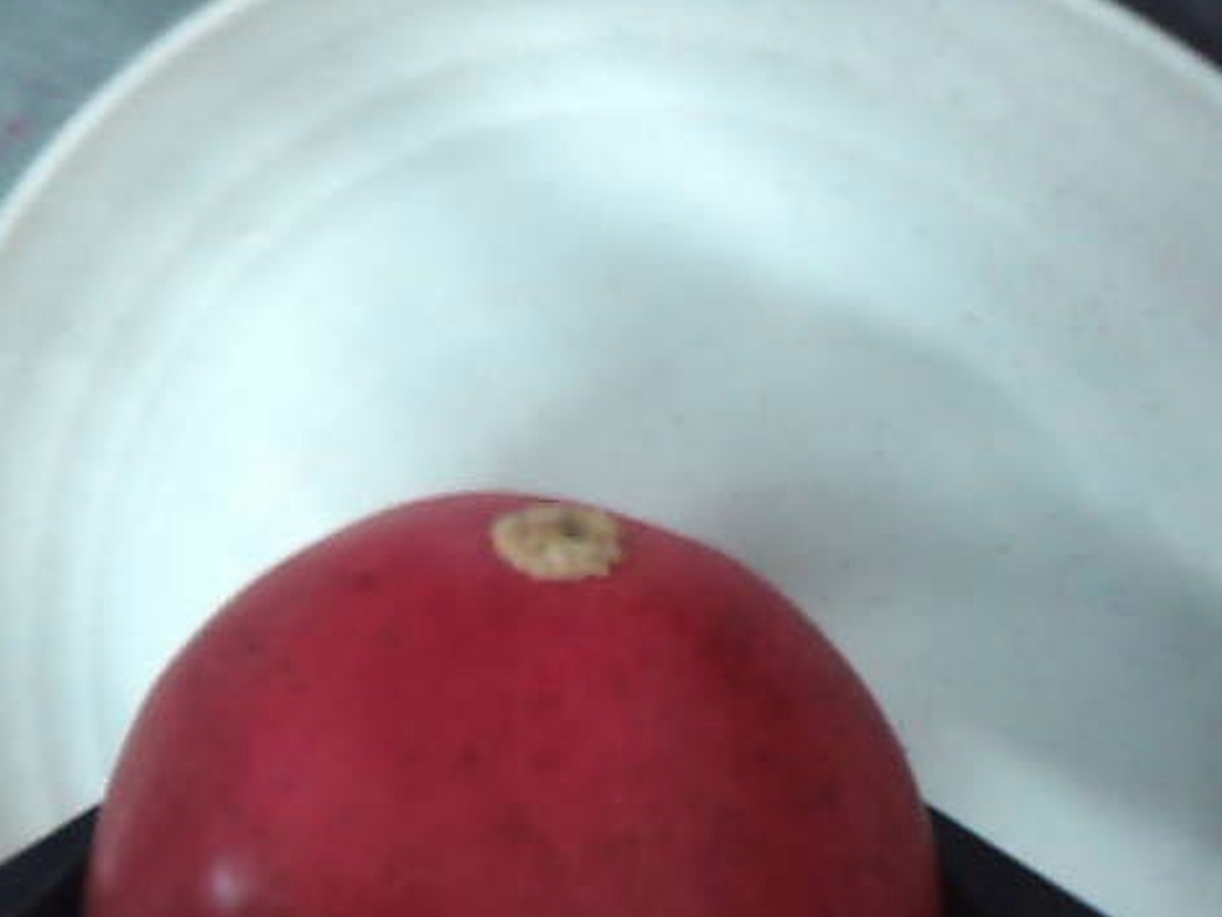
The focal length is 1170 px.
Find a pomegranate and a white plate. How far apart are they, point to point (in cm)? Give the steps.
Pomegranate: at (519, 843), depth ≈ 8.3 cm
White plate: at (166, 325), depth ≈ 16.1 cm
Difference in the image plane ≈ 7.0 cm
Depth difference = 16.1 − 8.3 = 7.8 cm
Straight-line distance = √(difference in the image plane² + depth difference²) = √(7.0² + 7.8²) = 10.5 cm
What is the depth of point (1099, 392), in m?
0.133
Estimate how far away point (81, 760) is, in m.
0.181
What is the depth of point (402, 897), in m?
0.082
